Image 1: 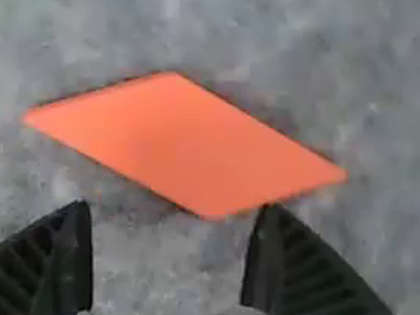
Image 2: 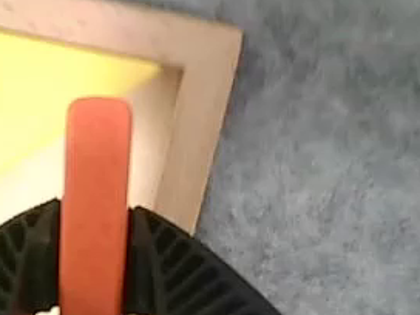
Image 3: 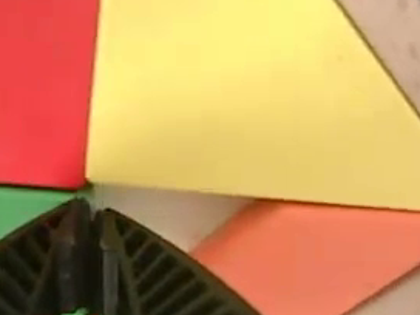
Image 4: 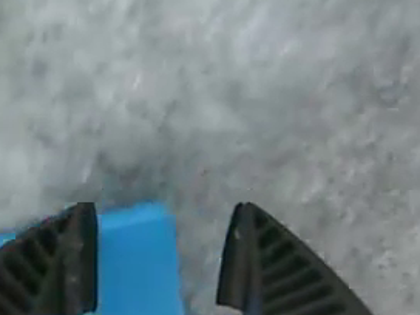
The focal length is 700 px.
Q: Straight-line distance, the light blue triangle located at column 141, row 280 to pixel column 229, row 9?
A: 0.053 meters or so.
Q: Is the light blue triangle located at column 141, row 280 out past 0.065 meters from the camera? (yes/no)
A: yes
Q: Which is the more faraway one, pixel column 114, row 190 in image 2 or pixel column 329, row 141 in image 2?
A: Pixel column 329, row 141 in image 2 is the farther one.
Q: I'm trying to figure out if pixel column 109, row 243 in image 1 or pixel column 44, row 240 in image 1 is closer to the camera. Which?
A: It looks like pixel column 44, row 240 in image 1 is nearer.
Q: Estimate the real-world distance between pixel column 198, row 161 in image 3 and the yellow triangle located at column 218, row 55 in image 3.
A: 0.020 meters or so.
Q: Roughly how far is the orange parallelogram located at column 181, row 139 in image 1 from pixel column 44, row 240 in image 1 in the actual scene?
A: ~0.046 meters
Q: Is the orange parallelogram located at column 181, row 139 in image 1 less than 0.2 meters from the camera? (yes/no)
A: yes
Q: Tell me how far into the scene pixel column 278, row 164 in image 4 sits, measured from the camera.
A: The depth is 0.141 meters.
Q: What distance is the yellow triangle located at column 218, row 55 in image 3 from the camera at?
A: Estimated at 0.116 meters.
